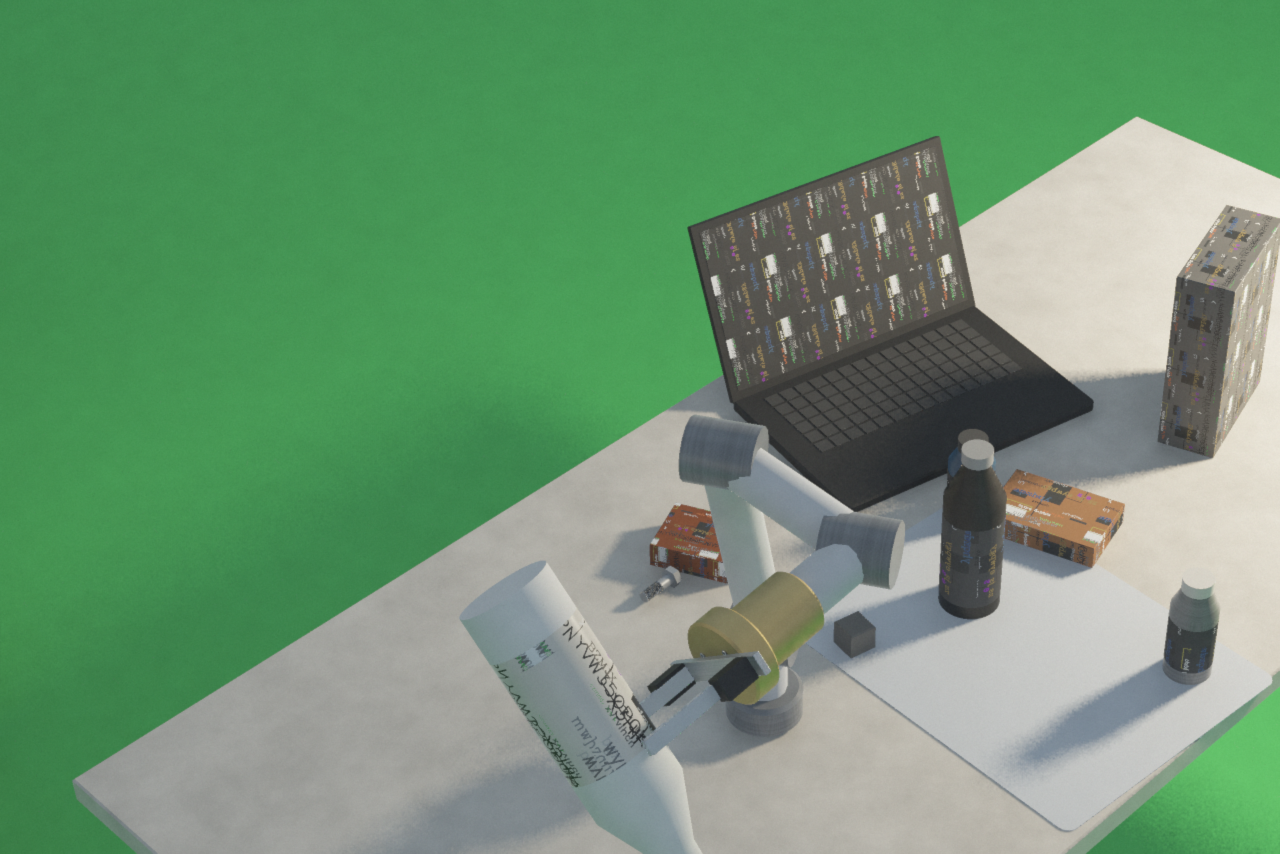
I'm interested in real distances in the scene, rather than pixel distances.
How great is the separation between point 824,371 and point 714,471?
766 mm

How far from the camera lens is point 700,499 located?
2.61 m

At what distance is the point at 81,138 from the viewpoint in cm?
501.5

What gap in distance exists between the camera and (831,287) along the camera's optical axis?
9.036 feet

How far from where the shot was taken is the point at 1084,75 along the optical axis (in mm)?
5067

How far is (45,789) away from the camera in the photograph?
360.6cm

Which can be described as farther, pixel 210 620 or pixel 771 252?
pixel 210 620

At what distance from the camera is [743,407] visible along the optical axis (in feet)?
8.90

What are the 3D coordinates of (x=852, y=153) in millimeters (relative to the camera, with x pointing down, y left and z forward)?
(-527, -410, 4867)

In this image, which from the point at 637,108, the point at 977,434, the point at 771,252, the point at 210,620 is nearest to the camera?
the point at 977,434

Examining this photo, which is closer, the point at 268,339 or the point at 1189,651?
the point at 1189,651

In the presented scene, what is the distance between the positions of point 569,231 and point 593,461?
2.06 metres

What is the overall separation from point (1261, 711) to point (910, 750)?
1.48 meters

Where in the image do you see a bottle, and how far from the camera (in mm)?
[972, 536], 2387 mm

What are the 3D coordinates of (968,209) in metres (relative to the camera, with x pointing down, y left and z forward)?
(-0.405, -0.612, 4.699)

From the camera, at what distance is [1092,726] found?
233.2cm

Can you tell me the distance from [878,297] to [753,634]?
3.132ft

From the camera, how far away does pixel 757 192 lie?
4.77 meters
